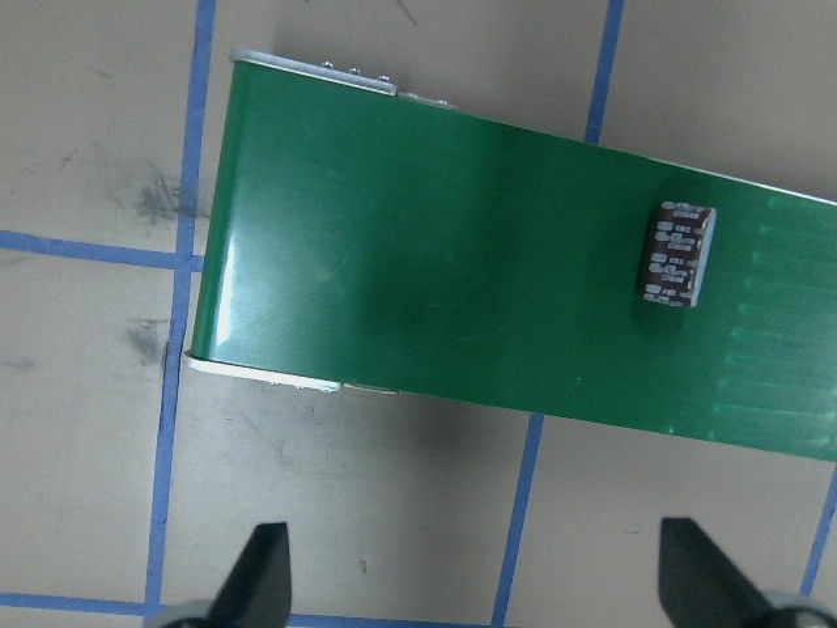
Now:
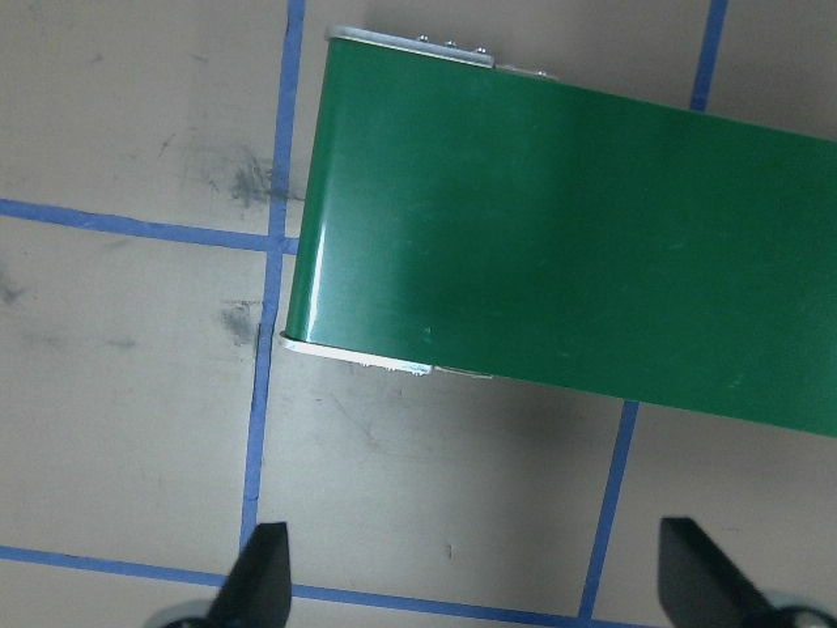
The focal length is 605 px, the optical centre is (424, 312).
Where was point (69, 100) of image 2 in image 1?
out of view
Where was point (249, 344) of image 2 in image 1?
[156, 364]
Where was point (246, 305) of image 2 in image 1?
[153, 324]
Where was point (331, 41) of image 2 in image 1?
[236, 63]
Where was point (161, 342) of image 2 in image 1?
[62, 362]
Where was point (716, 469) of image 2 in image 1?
[616, 475]
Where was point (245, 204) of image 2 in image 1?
[151, 222]
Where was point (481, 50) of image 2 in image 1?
[385, 78]
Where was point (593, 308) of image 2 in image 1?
[494, 324]
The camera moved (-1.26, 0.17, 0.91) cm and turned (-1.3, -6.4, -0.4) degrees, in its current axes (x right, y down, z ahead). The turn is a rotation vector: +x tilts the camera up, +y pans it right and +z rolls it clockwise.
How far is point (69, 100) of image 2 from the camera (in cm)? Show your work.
Match in image 1: out of view, so can't triangulate
Depth by eye: about 35.9 cm
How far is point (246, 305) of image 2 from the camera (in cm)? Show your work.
Match in image 1: (153, 324)
Lens distortion: small
With the camera's turn undone = (153, 324) rotated by (1.3, 6.4, 0.4) degrees = (231, 308)
Shift in x = 231 - 246 = -15 px
Pixels from centre = 231 - 424 = -193 px
Depth = (focal length * move right - pixels from centre * move ahead) / shift = (605 * (-1.26) - (-193) * 0.91) / (-15) = (-762.3 - (-175.63)) / (-15) = -586.67 / (-15) = 39.1 cm
